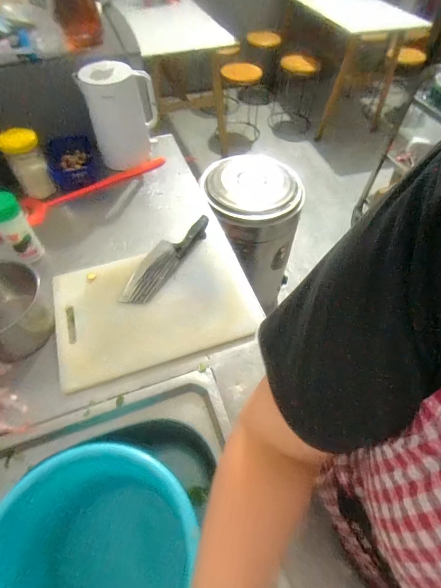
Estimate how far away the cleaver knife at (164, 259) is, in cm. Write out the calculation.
Edge pixels: (203, 215), (128, 304)
Actual span parallel to the image plane ≈ 27.2 cm
Span in pixels = √((203 − 128)² + (304 − 215)²) = 116 px
Focal length ≈ 320 px
Distance from the camera = focal length × actual span ÷ span in pixels = 320 × 27.2 ÷ 116 = 75.0 cm
